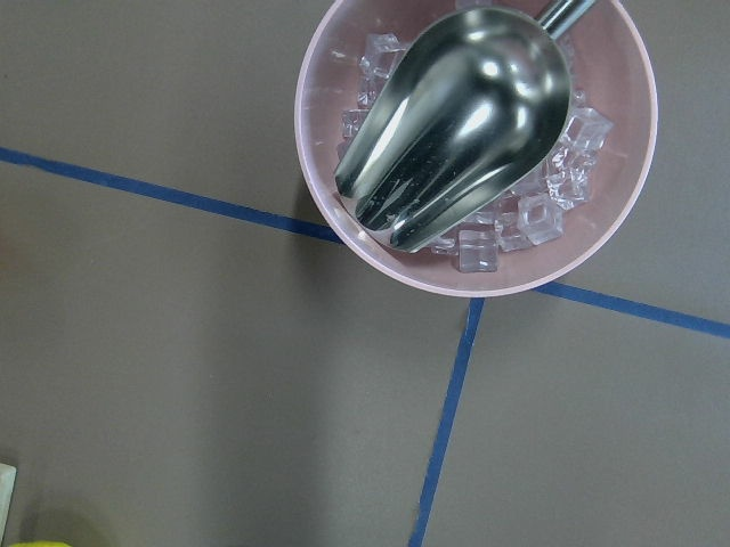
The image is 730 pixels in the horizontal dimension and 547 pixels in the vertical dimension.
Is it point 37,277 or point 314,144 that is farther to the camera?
point 37,277

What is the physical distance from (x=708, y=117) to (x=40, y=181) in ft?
1.63

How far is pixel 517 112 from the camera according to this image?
11.66 inches

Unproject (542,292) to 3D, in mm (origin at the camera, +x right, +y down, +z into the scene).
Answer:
(130, 15, 390)

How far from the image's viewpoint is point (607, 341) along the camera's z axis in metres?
0.39

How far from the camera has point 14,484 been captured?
0.40m

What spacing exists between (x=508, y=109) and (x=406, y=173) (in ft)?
0.22

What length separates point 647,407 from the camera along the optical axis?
1.283 feet

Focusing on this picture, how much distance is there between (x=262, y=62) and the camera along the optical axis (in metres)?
0.39

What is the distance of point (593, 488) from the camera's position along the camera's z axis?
394 millimetres

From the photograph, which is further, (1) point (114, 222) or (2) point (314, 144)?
(1) point (114, 222)

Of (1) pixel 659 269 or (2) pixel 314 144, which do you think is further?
(1) pixel 659 269

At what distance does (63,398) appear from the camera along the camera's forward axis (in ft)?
1.31

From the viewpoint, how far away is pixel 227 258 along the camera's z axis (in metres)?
0.39

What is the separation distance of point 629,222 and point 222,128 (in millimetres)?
308

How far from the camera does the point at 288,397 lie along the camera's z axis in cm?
39.6

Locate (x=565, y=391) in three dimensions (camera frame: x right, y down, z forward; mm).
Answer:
(148, 89, 392)

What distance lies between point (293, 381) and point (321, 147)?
17.6cm

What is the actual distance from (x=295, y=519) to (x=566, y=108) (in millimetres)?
339

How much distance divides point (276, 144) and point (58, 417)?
0.27 meters

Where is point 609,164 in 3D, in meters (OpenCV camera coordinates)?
(0.151, -0.067, 0.328)
